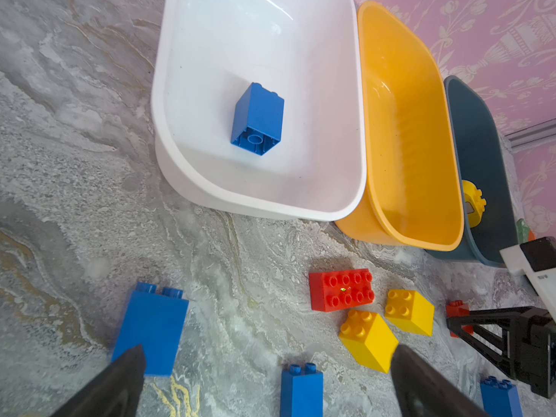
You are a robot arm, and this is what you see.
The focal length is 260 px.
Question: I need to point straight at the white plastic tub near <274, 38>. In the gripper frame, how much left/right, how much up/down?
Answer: 11 millimeters right, 121 millimeters up

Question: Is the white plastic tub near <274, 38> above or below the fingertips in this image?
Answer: above

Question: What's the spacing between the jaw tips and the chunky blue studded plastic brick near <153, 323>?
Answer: 78 millimeters

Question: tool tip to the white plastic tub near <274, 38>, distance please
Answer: 285 millimeters

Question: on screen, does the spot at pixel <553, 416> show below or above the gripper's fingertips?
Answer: below

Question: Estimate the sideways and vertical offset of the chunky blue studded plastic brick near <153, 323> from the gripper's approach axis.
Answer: 62 millimeters left, 26 millimeters down

